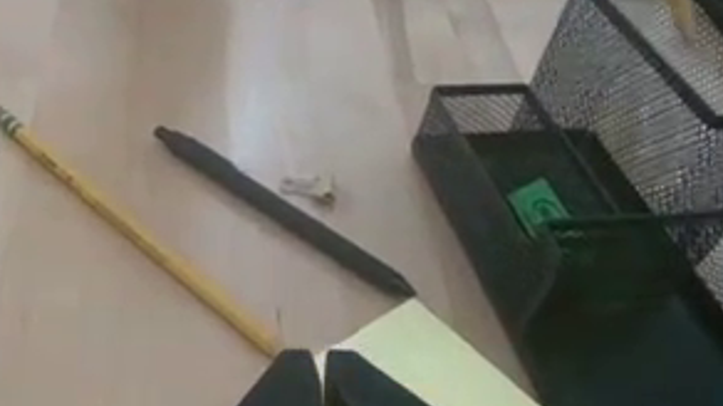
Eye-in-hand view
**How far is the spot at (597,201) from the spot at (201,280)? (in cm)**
approx. 19.0 cm

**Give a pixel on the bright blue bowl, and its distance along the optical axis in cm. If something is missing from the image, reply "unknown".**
unknown

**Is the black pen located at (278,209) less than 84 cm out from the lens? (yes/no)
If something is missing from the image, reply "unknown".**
yes

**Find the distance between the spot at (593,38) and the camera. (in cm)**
approx. 38.0 cm

